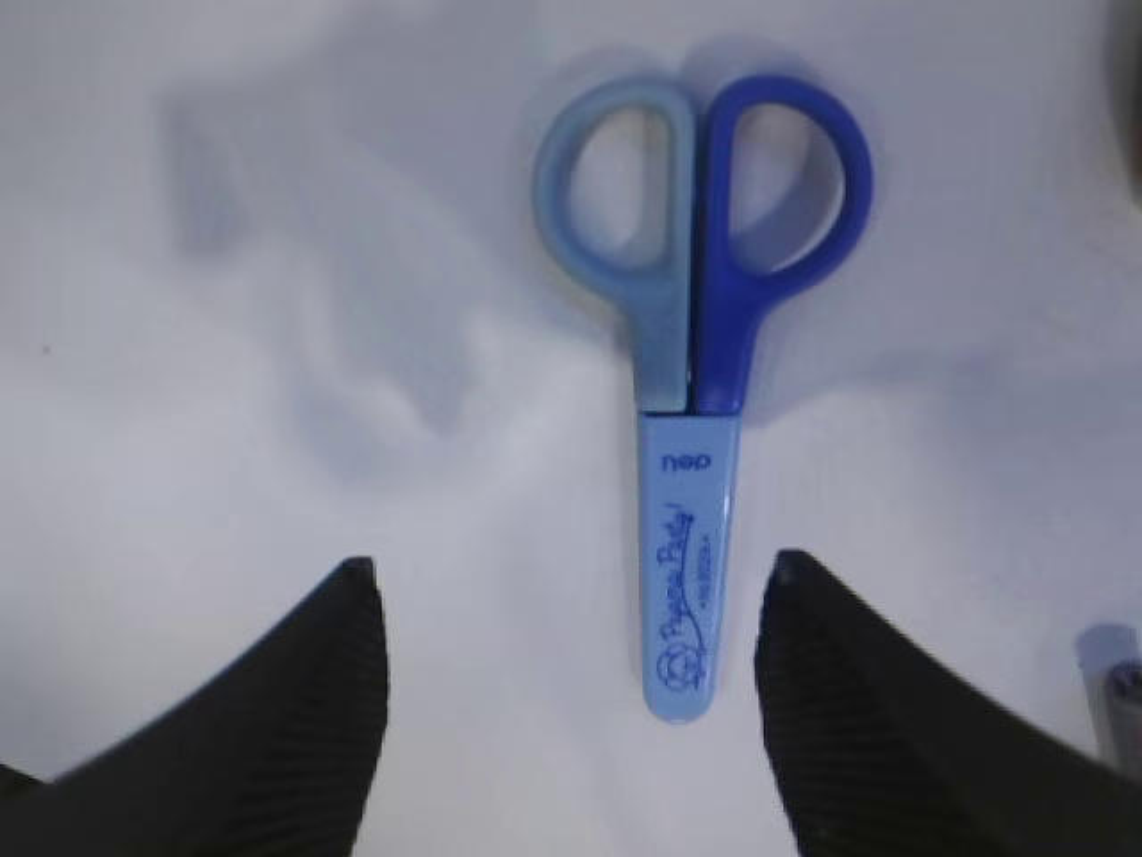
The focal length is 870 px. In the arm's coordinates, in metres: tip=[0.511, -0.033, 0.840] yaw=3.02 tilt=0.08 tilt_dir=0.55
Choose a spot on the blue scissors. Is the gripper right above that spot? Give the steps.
Blue scissors: pixel (693, 420)
Going straight down, the gripper lands at: (576, 423)
Offset right in the image ≈ 0.020 m
Offset up in the image ≈ 0.006 m
Image right, in the arm's axes = (cos(yaw), sin(yaw)) = (cos(3.02), sin(3.02)) = (-0.993, 0.121)
Image up, in the arm's axes = (-sin(yaw), cos(yaw)) = (-0.121, -0.993)
Move = offset right × image right + offset up × image up = 0.020 × (-0.993, 0.121) + 0.006 × (-0.121, -0.993) = (-0.021, -0.004) m
Goal = tip + move = (0.511, -0.033) + (-0.021, -0.004) = (0.490, -0.037) m
Length of the move = √((-0.021)² + (-0.004)²) = 0.021 m
Lined up (within 0.02 m)? 0.021 ≥ 0.02, so no
